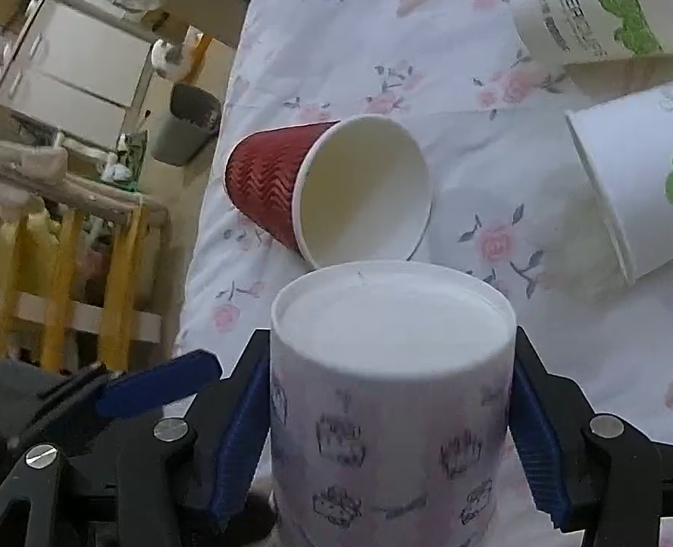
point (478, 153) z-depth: 23.9 centimeters
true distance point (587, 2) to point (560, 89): 6.2 centimeters
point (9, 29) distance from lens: 195.9 centimeters
